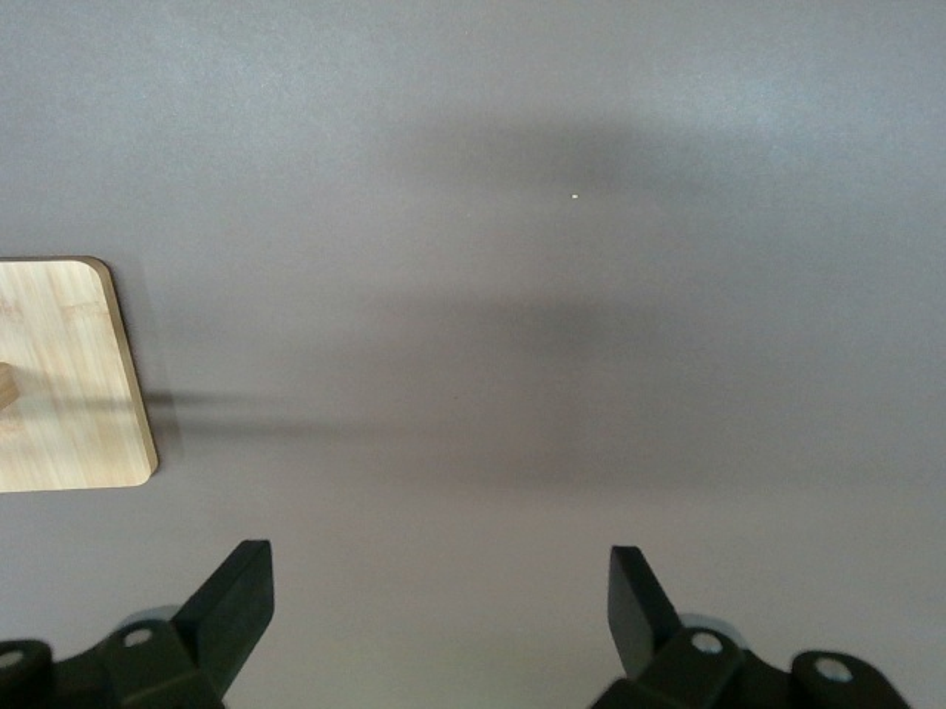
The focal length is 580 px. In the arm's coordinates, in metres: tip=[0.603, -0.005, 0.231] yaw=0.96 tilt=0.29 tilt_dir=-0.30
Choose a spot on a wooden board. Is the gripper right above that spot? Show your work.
Wooden board: at (74, 427)
Where the gripper would land: (429, 329)
Error right in the picture ≈ -0.239 m
Error up in the picture ≈ -0.055 m
Picture right, in the arm's axes = (cos(yaw), sin(yaw)) = (cos(0.96), sin(0.96)) = (0.574, 0.819)
Picture up, in the arm's axes = (-sin(yaw), cos(yaw)) = (-0.819, 0.574)
Move = error right · picture right + error up · picture up = -0.239 · (0.574, 0.819) + (-0.055) · (-0.819, 0.574) = (-0.092, -0.227) m
Target = tip + move = (0.603, -0.005) + (-0.092, -0.227) = (0.511, -0.232) m
Distance to move = √((-0.092)² + (-0.227)²) = 0.245 m
Lined up (within 0.02 m)? 0.245 ≥ 0.02, so no
